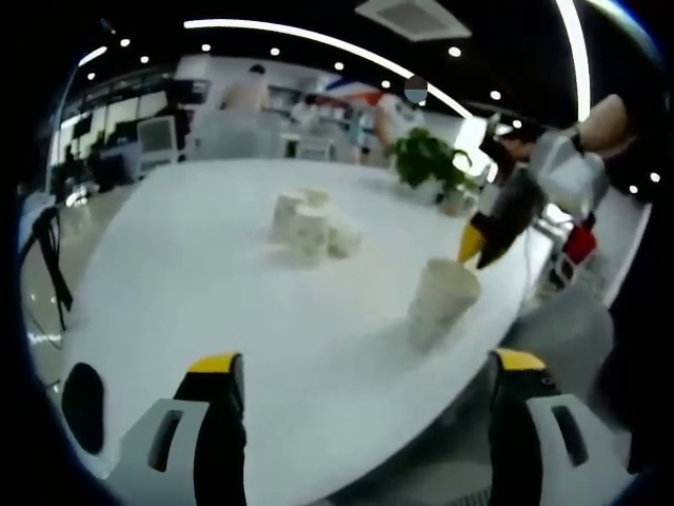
Prompt: I'm wondering how far point (x=357, y=176) is from point (x=226, y=88).
(A) 3409 millimetres (B) 2061 millimetres (C) 1246 millimetres
Response: B

Prompt: From where this photo was taken, how far away is point (x=339, y=284)?
(A) 1096 millimetres (B) 491 millimetres (C) 328 millimetres (D) 733 millimetres
Response: C

Prompt: Which one is closer to the lens, point (x=498, y=104) or point (x=235, y=246), in this image?
(A) point (x=498, y=104) (B) point (x=235, y=246)
Response: B

Prompt: Is point (x=291, y=430) less than 230 millimetres out from the lens?
(A) Yes (B) No
Response: A

Prompt: Looking at this photo, is point (x=226, y=88) or point (x=204, y=119) farther from where the picture was taken?
(A) point (x=226, y=88) (B) point (x=204, y=119)
Response: A

